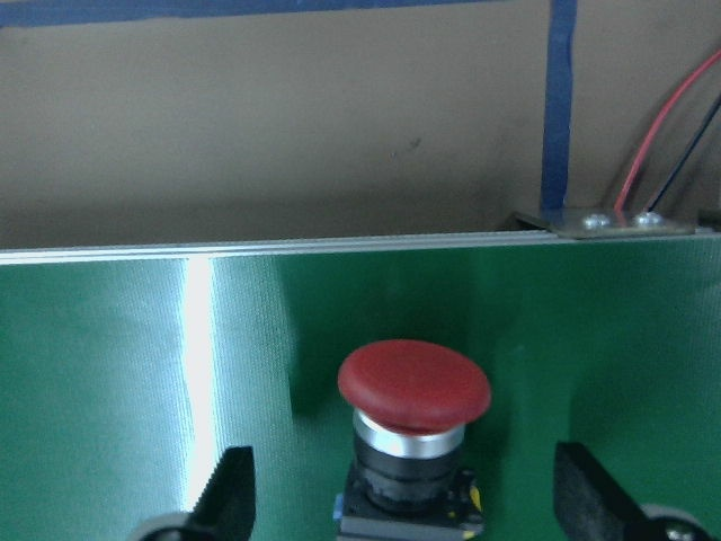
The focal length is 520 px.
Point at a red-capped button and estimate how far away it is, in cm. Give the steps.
Location: (419, 388)
Opposite edges: (338, 380), (490, 392)
Apparent size = sqrt((490 - 338)**2 + (392 - 380)**2) = 152 px
Actual size ~ 4.0 cm
Depth = focal length * actual size / apparent size = 520 * 4.0 / 152 = 13.7 cm
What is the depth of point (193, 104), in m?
0.211
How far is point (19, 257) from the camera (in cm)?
15.8
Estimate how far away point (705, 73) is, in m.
0.195
